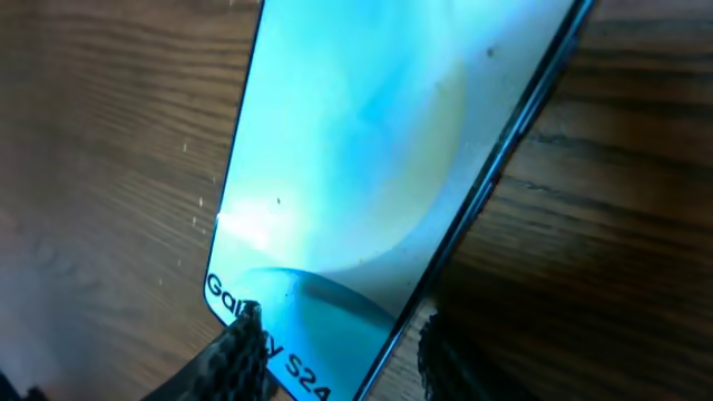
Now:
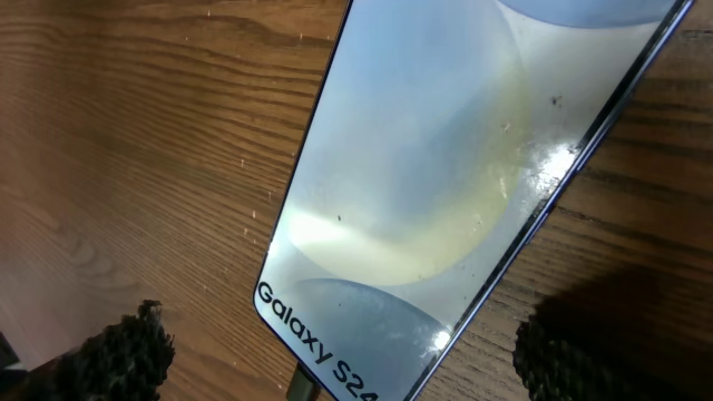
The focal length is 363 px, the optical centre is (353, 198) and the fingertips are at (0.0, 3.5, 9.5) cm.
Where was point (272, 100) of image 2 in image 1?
[208, 76]
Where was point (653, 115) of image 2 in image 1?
[605, 65]
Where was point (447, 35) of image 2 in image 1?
out of view
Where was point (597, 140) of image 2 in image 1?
[541, 97]
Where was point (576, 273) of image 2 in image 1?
[527, 249]
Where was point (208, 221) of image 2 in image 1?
[158, 211]
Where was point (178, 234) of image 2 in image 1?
[131, 227]
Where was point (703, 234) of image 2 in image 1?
[660, 199]
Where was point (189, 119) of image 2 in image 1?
[130, 103]
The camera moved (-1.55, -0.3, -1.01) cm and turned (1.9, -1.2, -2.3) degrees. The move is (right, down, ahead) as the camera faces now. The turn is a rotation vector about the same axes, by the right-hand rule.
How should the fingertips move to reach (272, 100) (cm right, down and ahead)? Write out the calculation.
Match in image 1: (208, 76)
Lens distortion: small
Without the rotation = (208, 76) rotated by (-1.9, 1.2, 2.3) degrees = (223, 85)
Parallax in x = 223 - 272 = -49 px
Pixels from centre = 223 - 353 = -130 px
Depth = (focal length × move right - pixels from centre × move ahead) / parallax = (363 × (-1.55) - (-130) × (-1.01)) / (-49) = (-562.65 - 131.3) / (-49) = -693.95 / (-49) = 14.2 cm
Right of the camera = (x - centre x) × depth / focal length = (272 - 353) × 14.2 / 363 = -3.2 cm
Down from the camera = (y - centre y) × depth / focal length = (100 - 198) × 14.2 / 363 = -3.8 cm
From the fingertips = (right, down, depth) - fingertips = (-3.2, -3.8, 14.2) - (0.0, 3.5, 9.5) = (-3.2, -7.3, 4.7) cm
If I closed now, would that point be between the fingertips? no
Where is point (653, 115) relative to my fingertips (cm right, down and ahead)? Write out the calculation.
Match in image 1: (605, 65)
Lens distortion: small
Without the rotation = (605, 65) rotated by (-1.9, 1.2, 2.3) degrees = (618, 87)
Parallax in x = 618 - 653 = -35 px
Pixels from centre = 618 - 353 = 265 px
Depth = (focal length × move right - pixels from centre × move ahead) / parallax = (363 × (-1.55) - 265 × (-1.01)) / (-35) = (-562.65 - (-267.65)) / (-35) = -295 / (-35) = 8.4 cm
Right of the camera ≈ 7.1 cm
Down from the camera ≈ -2.0 cm
From the fingertips = (right, down, depth) - fingertips = (7.1, -2.0, 8.4) - (0.0, 3.5, 9.5) = (7.1, -5.5, -1.1) cm
If I closed now, would that point be between the fingertips? no
